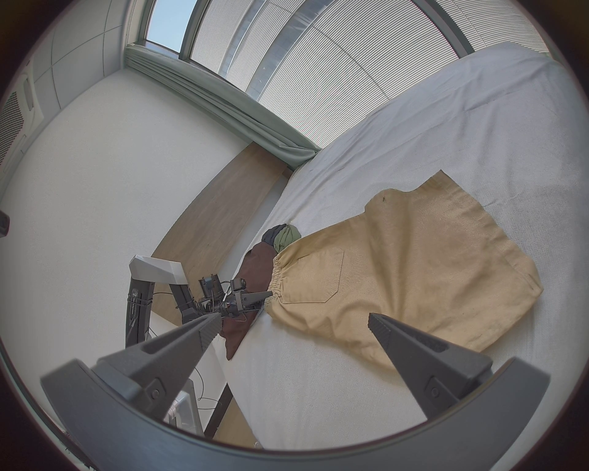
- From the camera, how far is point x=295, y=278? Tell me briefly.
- The camera sees point x=295, y=278 at a depth of 0.352 metres.
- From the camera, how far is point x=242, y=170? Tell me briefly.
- The camera sees point x=242, y=170 at a depth of 1.170 metres.
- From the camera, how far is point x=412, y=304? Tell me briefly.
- The camera sees point x=412, y=304 at a depth of 0.153 metres.
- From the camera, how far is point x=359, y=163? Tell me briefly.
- The camera sees point x=359, y=163 at a depth of 0.498 metres.
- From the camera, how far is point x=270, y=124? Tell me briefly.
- The camera sees point x=270, y=124 at a depth of 1.082 metres.
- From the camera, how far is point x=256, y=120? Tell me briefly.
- The camera sees point x=256, y=120 at a depth of 1.080 metres.
